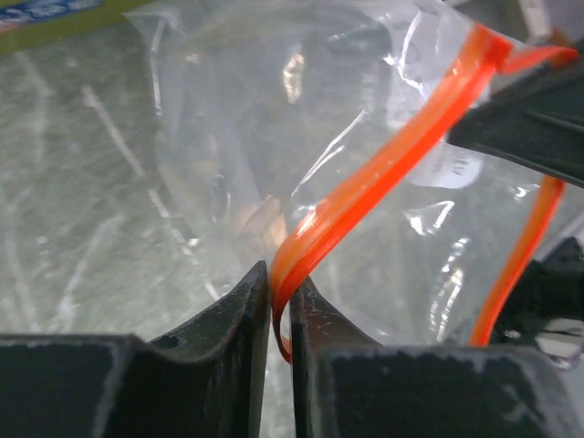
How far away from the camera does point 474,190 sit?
51.4cm

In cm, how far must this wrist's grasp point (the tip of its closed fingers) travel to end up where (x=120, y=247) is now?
25.9

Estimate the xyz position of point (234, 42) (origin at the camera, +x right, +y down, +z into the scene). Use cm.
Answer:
(-6.1, -18.7, 41.7)

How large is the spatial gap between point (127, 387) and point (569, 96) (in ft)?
0.630

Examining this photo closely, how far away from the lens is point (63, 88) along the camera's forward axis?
1.174ft

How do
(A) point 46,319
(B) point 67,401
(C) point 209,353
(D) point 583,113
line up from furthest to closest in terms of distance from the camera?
(A) point 46,319, (D) point 583,113, (C) point 209,353, (B) point 67,401

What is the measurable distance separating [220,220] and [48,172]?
156 millimetres

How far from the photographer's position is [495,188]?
1.730ft

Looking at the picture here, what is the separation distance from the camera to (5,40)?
301 millimetres

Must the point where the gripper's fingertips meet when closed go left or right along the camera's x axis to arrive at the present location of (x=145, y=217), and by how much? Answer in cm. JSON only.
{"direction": "left", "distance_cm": 13.2}

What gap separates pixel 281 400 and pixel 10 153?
0.337 m

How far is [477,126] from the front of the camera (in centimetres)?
18.5

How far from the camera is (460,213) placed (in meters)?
0.502

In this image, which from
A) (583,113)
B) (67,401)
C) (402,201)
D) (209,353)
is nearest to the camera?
(67,401)

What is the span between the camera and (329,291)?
0.426m

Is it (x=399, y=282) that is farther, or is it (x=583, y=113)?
(x=399, y=282)

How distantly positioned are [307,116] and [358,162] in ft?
0.259

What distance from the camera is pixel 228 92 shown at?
1.340 ft

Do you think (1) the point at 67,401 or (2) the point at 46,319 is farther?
(2) the point at 46,319

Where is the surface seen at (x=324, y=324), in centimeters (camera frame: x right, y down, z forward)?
(0.7, 2.3, 8.6)

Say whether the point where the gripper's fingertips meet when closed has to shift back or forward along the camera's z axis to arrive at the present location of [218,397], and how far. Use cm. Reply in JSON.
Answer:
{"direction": "back", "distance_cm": 9.1}

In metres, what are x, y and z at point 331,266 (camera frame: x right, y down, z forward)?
(0.044, 0.052, 0.430)

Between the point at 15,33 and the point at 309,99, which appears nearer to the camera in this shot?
the point at 15,33

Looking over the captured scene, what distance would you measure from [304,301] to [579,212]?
0.646 m

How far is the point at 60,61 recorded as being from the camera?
360 mm

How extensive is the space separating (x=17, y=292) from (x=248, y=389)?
32.2 cm

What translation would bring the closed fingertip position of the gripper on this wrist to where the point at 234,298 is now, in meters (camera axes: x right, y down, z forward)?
(-0.010, 0.002, -0.046)
